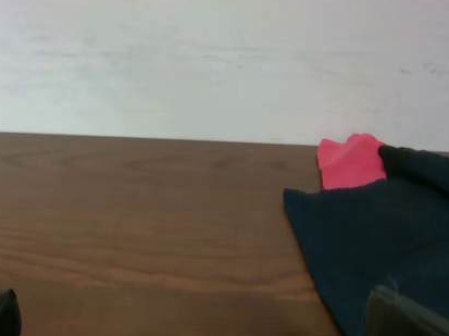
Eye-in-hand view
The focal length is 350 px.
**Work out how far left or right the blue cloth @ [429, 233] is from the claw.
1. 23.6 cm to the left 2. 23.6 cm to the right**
2. 23.6 cm to the right

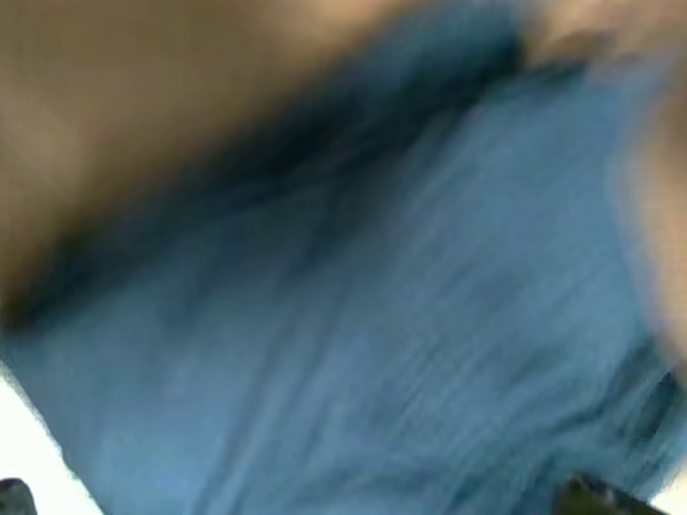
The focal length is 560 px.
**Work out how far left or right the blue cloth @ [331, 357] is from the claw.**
1.6 cm to the right

